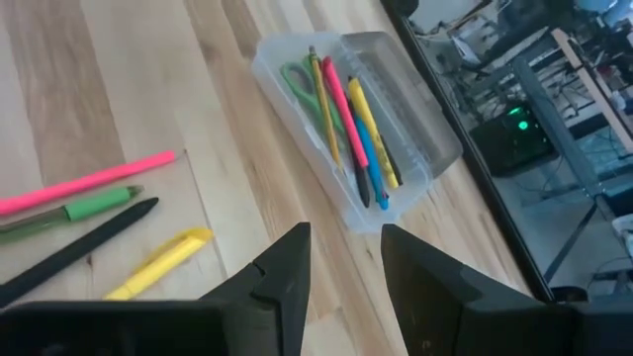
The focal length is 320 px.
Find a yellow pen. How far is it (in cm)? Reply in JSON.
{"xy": [359, 102], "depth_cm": 37.1}
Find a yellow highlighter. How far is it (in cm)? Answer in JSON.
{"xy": [188, 242], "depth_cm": 21.6}
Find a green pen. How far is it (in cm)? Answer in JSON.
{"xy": [91, 206], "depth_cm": 19.1}
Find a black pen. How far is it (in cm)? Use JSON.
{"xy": [62, 258], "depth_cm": 17.6}
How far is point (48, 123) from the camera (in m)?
0.204
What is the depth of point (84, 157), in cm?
20.8
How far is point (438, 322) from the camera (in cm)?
6.7
